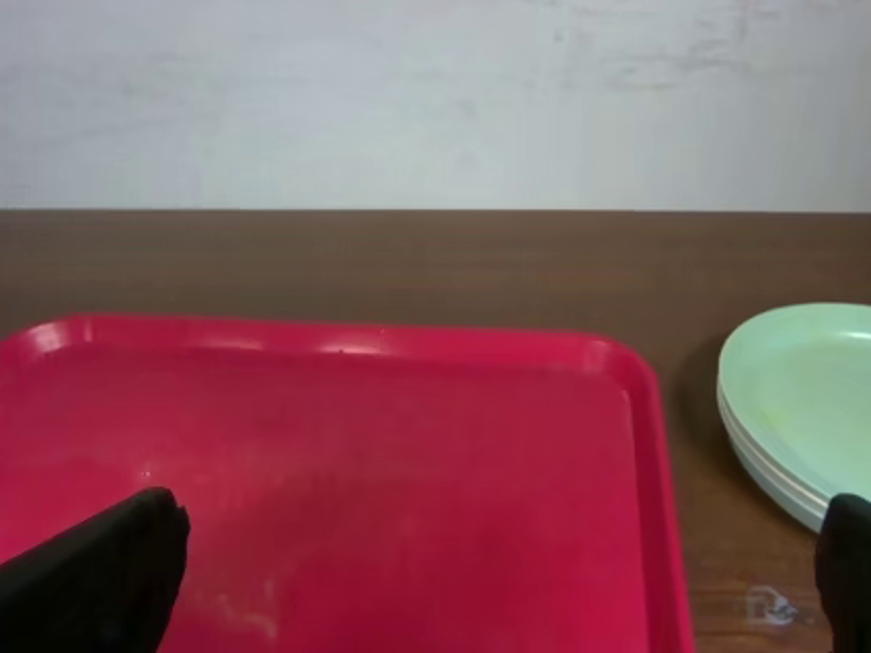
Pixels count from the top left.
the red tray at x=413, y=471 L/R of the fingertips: left
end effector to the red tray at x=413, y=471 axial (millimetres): 195
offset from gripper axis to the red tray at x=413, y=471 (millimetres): left by 43, down by 157
